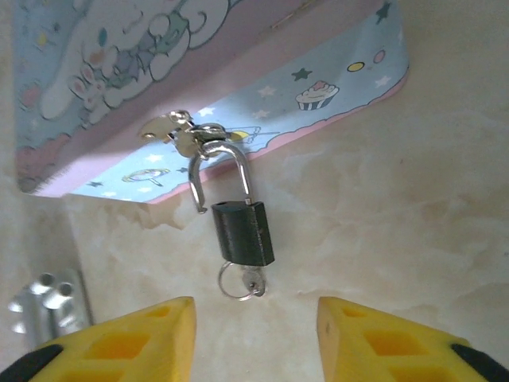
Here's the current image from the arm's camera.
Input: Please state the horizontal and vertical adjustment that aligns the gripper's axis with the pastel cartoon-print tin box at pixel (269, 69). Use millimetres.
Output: Right 4 millimetres, up 65 millimetres.
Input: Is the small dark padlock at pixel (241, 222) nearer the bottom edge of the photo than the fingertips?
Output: No.
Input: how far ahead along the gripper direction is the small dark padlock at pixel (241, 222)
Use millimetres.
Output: 52 millimetres.
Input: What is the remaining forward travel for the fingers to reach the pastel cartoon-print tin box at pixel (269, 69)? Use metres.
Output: 0.033 metres.
